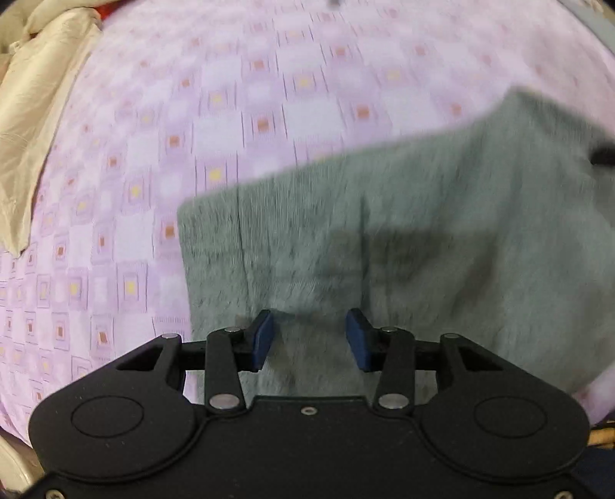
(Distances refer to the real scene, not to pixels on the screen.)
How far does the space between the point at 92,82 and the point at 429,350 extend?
529 millimetres

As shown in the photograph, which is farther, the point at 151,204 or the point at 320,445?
the point at 151,204

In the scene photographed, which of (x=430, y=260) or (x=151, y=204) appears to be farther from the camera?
(x=151, y=204)

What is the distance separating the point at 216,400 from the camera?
0.195 ft

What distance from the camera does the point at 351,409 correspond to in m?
0.058

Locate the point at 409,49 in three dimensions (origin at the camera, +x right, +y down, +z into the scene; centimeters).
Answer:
(9.3, -19.0, 20.4)

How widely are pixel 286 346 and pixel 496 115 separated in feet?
0.745

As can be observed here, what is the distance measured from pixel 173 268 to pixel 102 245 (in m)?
0.090

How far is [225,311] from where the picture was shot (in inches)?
5.85

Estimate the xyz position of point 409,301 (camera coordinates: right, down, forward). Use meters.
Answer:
(0.053, 0.026, 0.144)

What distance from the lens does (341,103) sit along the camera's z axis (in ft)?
0.640

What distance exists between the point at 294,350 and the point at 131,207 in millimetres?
182

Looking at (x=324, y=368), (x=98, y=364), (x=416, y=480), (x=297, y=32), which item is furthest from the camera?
(x=297, y=32)

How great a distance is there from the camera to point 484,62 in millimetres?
191

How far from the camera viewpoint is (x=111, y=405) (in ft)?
0.157

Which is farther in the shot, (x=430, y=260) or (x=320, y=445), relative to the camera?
(x=430, y=260)

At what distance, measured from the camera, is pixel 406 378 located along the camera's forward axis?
6.8 cm

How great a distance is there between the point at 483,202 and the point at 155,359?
190 mm

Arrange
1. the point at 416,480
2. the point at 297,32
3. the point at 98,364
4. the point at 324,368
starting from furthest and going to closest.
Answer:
the point at 297,32 > the point at 98,364 > the point at 324,368 > the point at 416,480

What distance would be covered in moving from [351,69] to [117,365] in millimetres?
253

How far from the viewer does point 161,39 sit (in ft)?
0.915

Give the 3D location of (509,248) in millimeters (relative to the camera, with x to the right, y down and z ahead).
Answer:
(126, -3, 147)

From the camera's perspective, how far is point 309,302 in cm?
14.6
